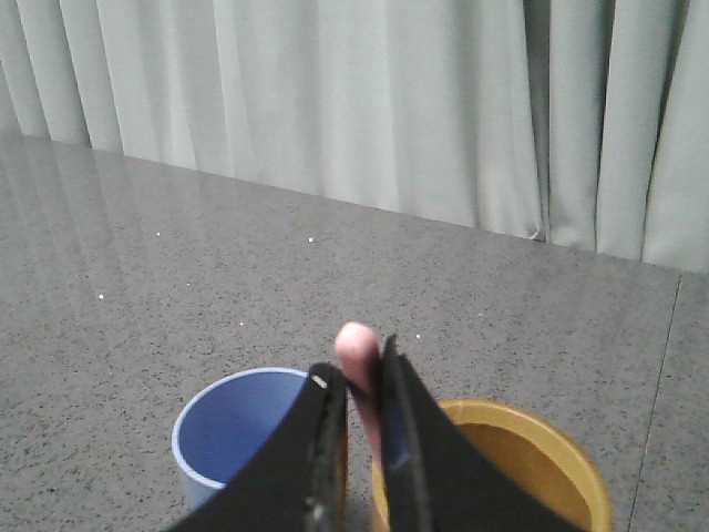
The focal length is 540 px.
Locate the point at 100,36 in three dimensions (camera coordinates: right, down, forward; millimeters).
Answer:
(-456, -394, 1000)

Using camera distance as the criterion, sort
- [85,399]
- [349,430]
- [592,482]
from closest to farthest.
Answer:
[592,482]
[349,430]
[85,399]

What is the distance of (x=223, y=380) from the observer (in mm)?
284

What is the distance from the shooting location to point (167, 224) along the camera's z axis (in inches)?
29.84

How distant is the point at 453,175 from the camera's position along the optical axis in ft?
2.350

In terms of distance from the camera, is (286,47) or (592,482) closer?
(592,482)

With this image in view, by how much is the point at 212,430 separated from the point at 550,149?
51.0 cm

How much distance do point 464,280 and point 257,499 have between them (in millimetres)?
545

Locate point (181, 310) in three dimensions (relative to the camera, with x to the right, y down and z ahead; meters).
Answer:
(-0.171, 0.058, 0.551)

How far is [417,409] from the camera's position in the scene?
0.296 ft

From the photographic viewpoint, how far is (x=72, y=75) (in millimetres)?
1102

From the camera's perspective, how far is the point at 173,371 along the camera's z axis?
46.2 cm

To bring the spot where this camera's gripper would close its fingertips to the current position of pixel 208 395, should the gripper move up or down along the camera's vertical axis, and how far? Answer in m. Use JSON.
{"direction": "down", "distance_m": 0.039}

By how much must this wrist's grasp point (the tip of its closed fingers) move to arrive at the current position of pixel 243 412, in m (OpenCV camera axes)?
(-0.061, 0.053, 0.176)

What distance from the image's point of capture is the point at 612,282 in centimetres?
58.7

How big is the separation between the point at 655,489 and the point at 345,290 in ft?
1.070

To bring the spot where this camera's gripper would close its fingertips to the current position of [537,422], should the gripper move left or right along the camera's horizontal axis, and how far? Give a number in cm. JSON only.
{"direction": "right", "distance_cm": 7.3}

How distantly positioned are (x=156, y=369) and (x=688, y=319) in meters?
0.488

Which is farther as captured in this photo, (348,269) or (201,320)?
(348,269)

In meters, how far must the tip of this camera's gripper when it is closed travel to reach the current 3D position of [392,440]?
0.024

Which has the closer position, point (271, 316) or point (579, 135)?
point (271, 316)

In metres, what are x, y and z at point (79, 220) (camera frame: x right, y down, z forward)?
(-0.387, -0.047, 0.783)

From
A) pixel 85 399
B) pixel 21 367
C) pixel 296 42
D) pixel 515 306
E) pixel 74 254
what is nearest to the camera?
pixel 85 399

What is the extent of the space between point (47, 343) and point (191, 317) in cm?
12.7

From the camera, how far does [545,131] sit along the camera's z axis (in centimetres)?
62.9

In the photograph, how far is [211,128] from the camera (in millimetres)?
925

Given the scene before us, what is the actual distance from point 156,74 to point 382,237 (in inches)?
21.44
